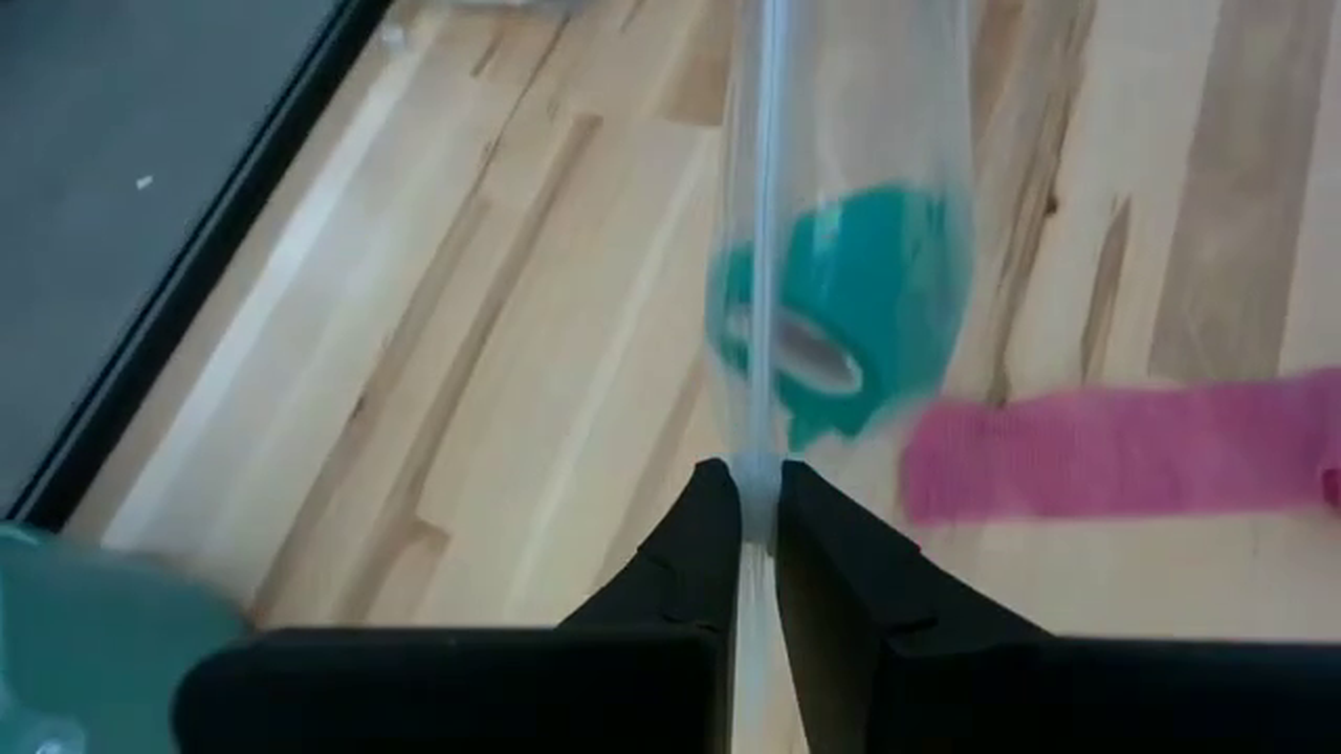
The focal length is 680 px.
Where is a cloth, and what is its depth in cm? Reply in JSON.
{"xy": [1218, 449], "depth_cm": 29.5}
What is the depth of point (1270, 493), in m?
0.283
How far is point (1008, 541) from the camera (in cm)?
30.2
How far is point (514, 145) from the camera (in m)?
0.421
